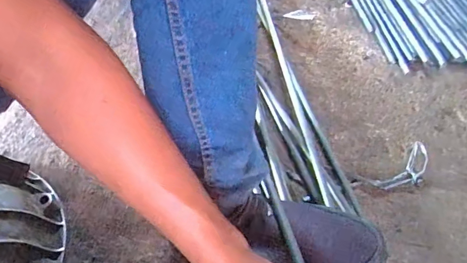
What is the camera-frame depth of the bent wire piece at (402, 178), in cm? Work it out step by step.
Edges: (351, 185), (426, 148)
Real size parallel to the image plane ≈ 12.4 cm
Size in pixels = √((426 − 351)² + (185 − 148)²) = 84 px
Focal length ≈ 390 px
Distance from the camera = focal length × real size ÷ size in pixels = 390 × 12.4 ÷ 84 = 57.6 cm
